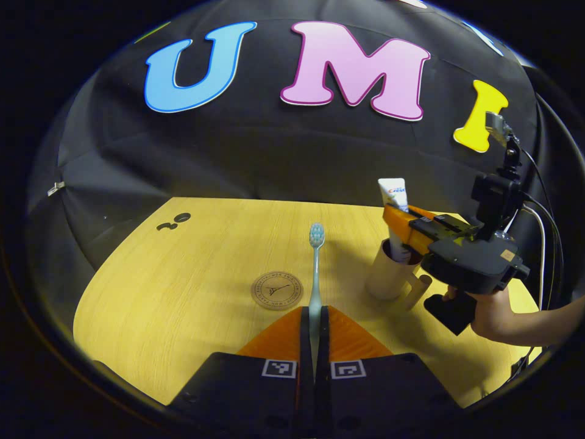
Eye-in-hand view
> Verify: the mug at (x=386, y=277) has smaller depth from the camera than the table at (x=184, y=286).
yes
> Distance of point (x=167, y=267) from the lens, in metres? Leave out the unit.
0.343
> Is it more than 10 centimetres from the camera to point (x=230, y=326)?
yes
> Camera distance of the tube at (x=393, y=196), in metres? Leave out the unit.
0.235
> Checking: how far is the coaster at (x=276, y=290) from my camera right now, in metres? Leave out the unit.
0.317
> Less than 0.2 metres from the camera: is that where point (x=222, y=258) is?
no
